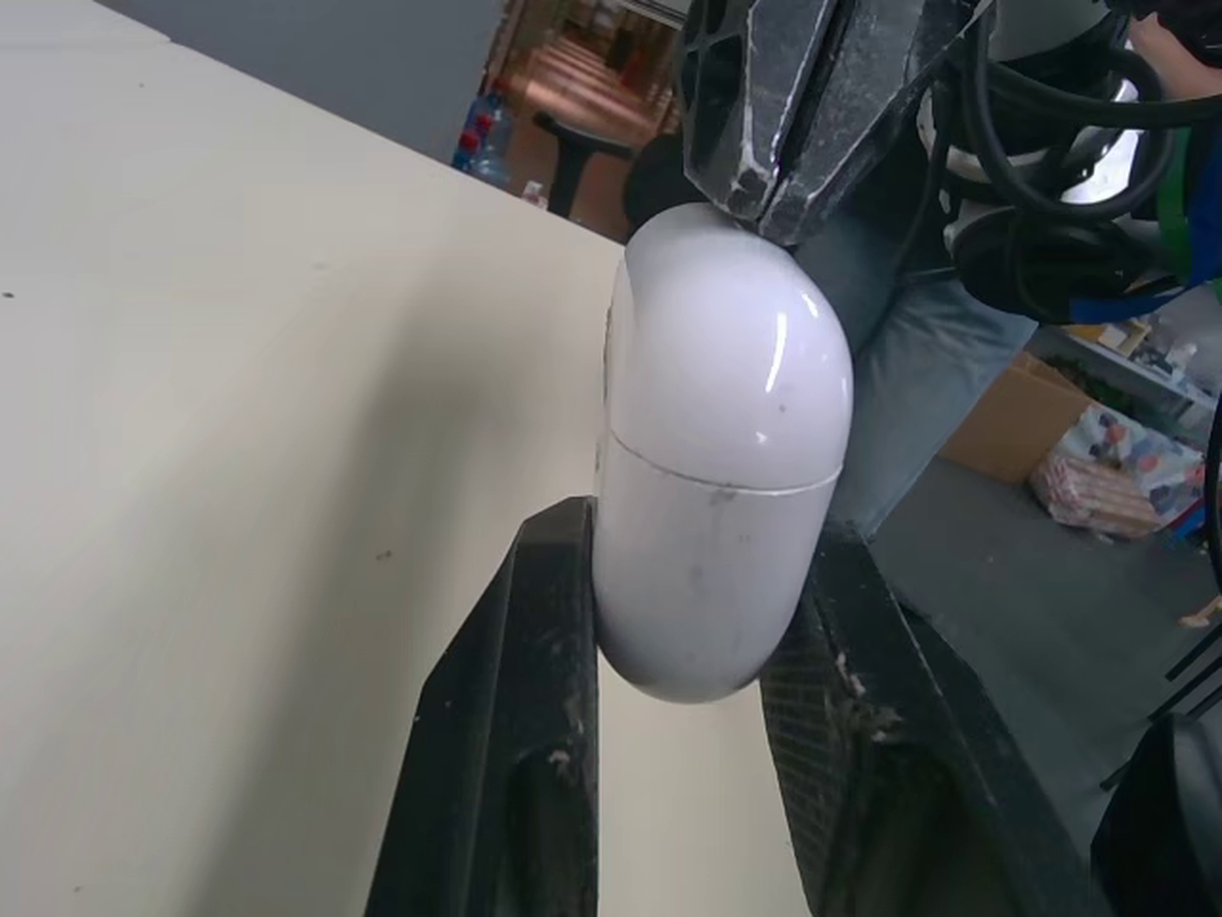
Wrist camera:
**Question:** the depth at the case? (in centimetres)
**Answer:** 6.1

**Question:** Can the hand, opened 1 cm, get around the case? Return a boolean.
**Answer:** False

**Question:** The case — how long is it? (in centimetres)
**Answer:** 4.4

